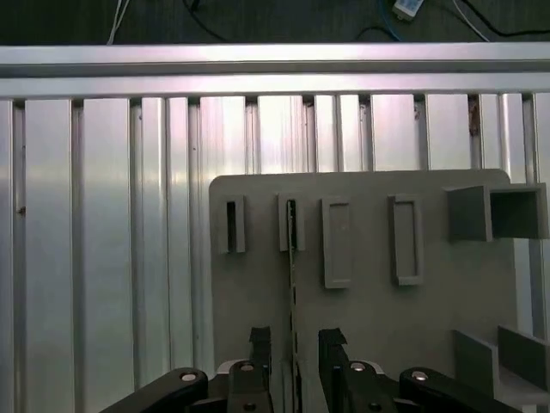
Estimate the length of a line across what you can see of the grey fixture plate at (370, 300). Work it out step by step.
Physical span ≈ 20.6 cm
Edge pixels: (213, 295), (515, 285)
Span in pixels = sqrt((515 - 213)^2 + (295 - 285)^2) = 302 px
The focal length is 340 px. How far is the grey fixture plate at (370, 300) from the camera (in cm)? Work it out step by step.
Distance from the camera = focal length * physical span / span in pixels = 340 * 20.6 / 302 = 23.2 cm
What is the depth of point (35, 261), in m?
0.228
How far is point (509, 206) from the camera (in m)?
0.218
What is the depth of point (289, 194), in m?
0.207
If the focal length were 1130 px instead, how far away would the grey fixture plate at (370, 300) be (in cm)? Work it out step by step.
Distance from the camera = focal length * physical span / span in pixels = 1130 * 20.6 / 302 = 77.1 cm
